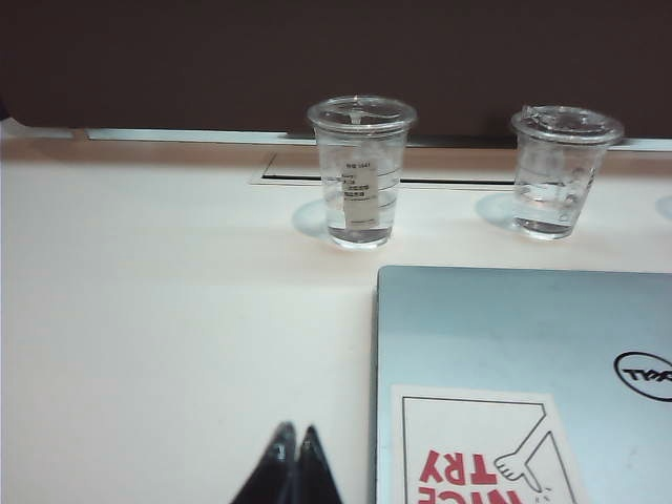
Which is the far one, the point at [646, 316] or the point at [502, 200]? point at [502, 200]
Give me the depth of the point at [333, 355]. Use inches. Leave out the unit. 12.9
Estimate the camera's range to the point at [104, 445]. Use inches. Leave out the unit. 10.5
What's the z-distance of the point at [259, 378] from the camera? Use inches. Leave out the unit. 12.2
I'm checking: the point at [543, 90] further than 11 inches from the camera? yes
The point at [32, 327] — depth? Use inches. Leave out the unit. 14.0
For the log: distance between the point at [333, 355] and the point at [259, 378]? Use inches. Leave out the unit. 2.0
